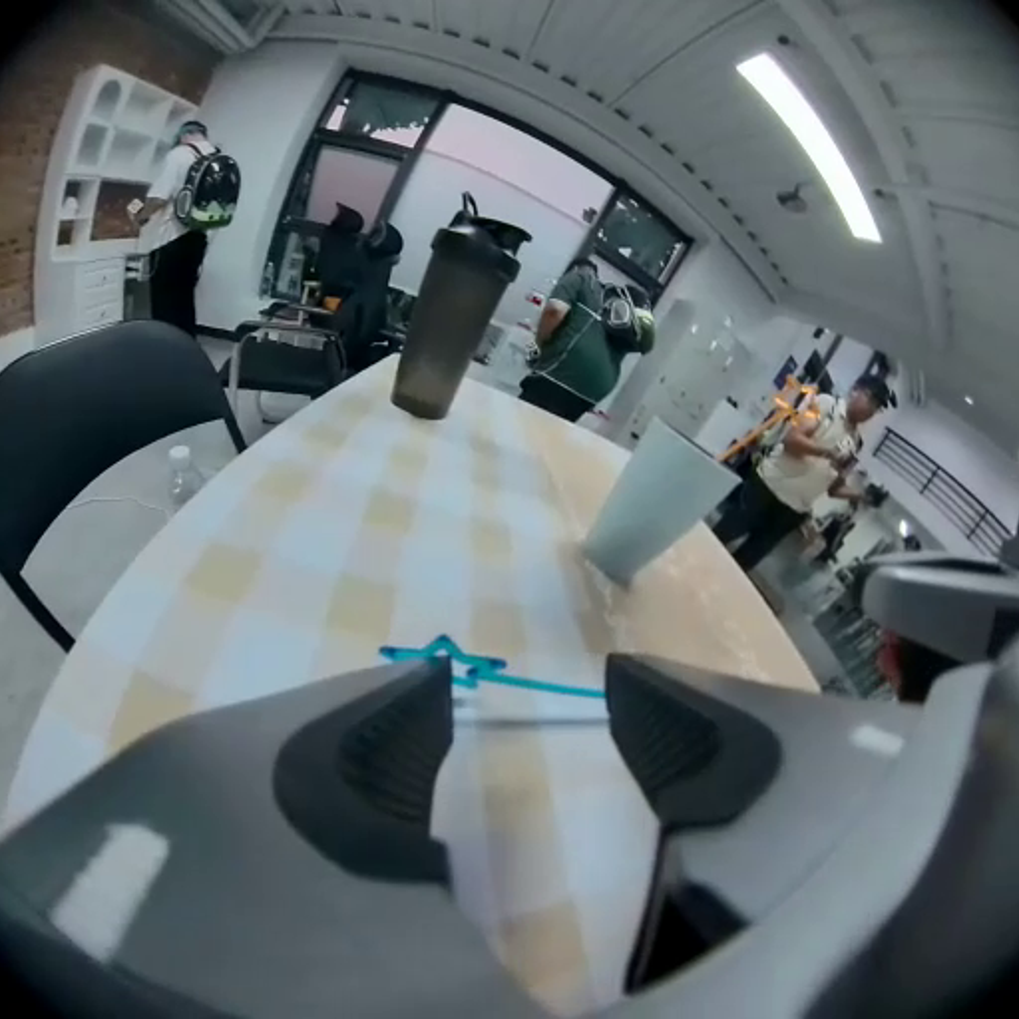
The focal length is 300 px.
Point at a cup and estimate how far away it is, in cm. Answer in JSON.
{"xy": [669, 486], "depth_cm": 18.9}
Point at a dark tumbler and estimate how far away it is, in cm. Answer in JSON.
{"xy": [470, 271], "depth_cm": 23.1}
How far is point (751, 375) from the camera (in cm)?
302.2
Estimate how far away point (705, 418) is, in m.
2.811
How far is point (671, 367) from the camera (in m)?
2.399
